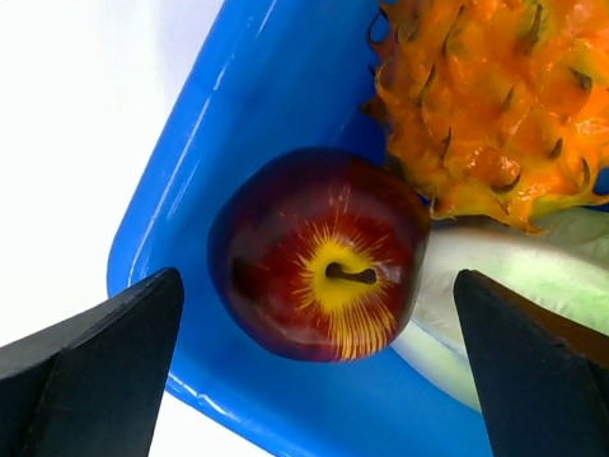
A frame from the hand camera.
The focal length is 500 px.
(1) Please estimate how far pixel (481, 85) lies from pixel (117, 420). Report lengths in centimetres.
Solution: I get 12.9cm.
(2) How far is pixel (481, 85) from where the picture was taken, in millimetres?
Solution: It's roughly 144mm from the lens.
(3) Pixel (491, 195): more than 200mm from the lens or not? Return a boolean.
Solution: false
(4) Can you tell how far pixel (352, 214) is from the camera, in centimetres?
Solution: 14.9cm, roughly.
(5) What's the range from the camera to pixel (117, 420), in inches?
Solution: Roughly 4.2in.
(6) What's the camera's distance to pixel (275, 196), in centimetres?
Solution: The depth is 15.4cm.
